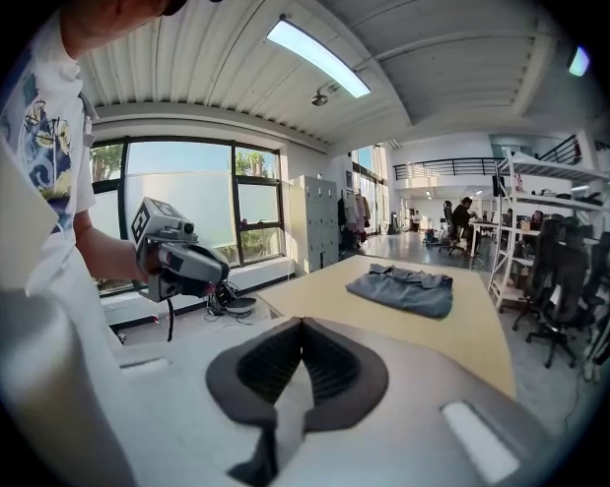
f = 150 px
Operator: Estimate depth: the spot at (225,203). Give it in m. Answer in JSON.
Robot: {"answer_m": 2.23}
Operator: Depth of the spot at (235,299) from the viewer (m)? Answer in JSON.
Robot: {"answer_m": 1.96}
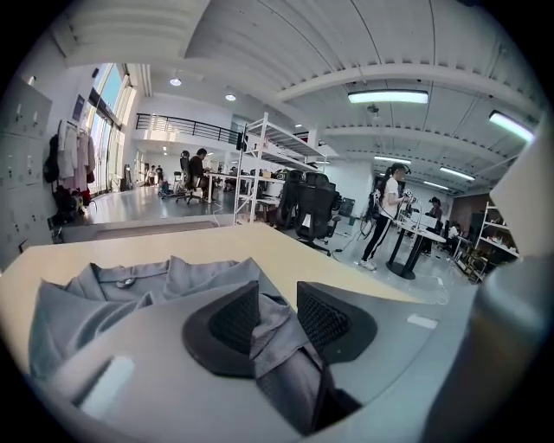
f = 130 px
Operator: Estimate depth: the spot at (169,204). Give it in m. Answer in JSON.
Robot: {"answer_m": 2.48}
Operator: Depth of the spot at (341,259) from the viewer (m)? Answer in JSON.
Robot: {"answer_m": 1.91}
